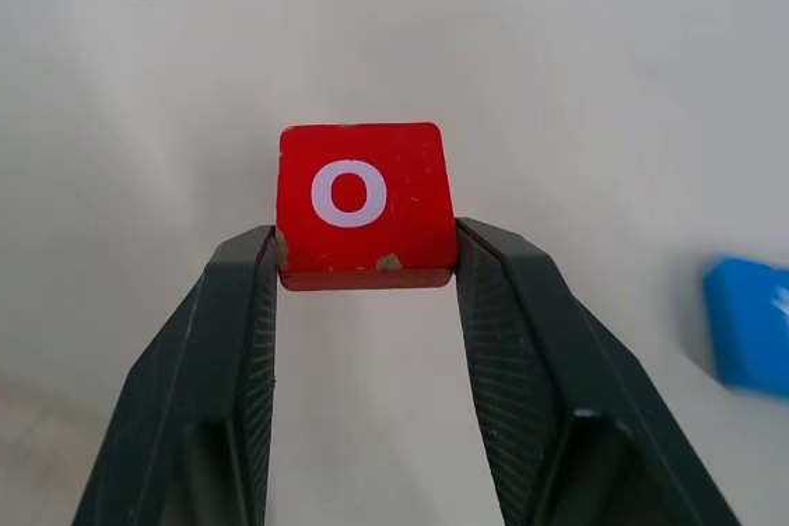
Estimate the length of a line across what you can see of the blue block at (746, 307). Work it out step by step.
Physical size ≈ 3.1 cm
Opposite edges: (746, 259), (746, 391)
Size in the image = 391 - 259 = 132 px
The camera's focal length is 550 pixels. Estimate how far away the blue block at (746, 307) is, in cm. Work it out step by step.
Depth = focal length * physical size / size in the image = 550 * 3.1 / 132 = 12.9 cm
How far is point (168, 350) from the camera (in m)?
0.067
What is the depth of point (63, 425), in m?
0.115
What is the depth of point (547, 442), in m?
0.061
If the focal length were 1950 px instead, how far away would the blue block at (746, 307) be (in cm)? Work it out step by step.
Depth = focal length * physical size / size in the image = 1950 * 3.1 / 132 = 45.8 cm
